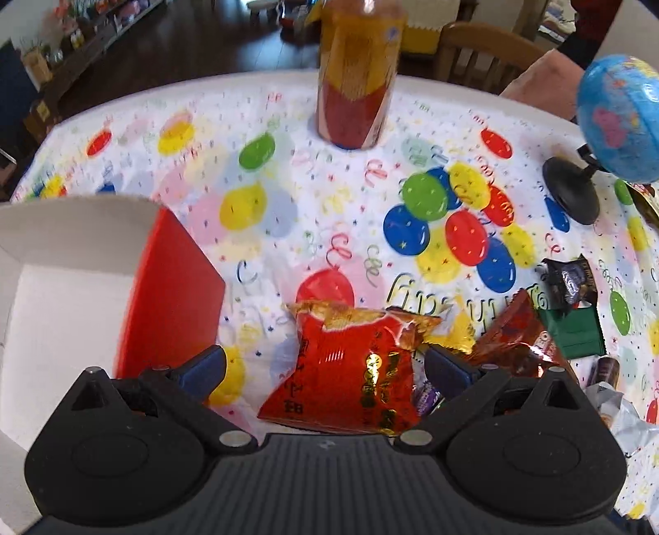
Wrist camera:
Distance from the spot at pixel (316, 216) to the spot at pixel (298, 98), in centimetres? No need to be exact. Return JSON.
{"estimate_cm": 17}
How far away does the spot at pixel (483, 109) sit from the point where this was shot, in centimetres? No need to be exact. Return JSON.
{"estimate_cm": 33}
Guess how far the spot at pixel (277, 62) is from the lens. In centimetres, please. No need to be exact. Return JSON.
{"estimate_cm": 155}
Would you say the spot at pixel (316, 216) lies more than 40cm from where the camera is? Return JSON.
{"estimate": false}
